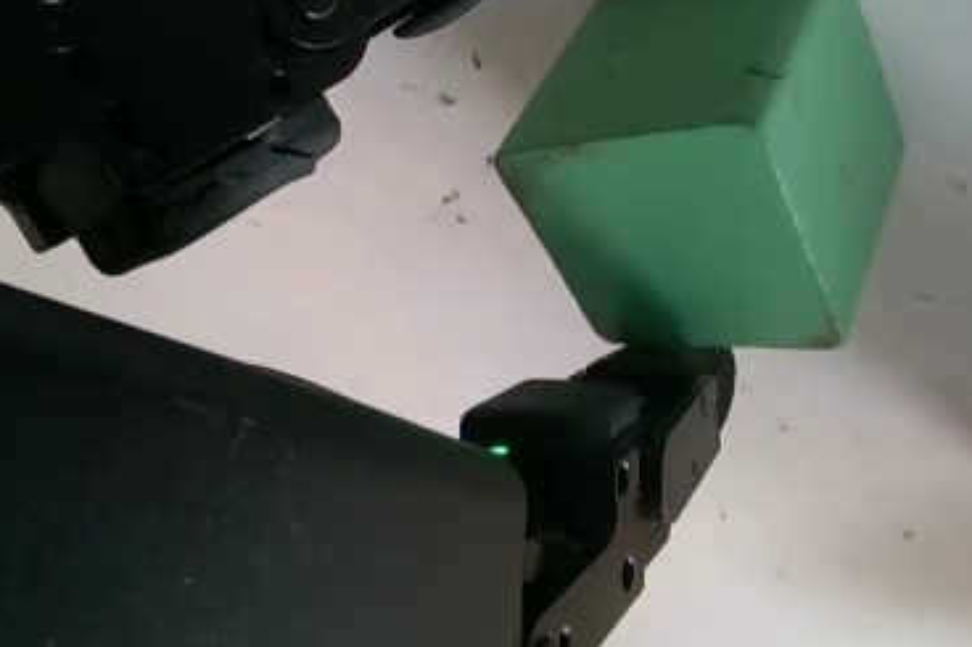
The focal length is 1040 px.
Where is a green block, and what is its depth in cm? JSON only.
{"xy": [701, 159], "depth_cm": 15.3}
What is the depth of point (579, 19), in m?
0.21
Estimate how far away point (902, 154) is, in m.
0.19
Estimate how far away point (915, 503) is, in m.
0.26
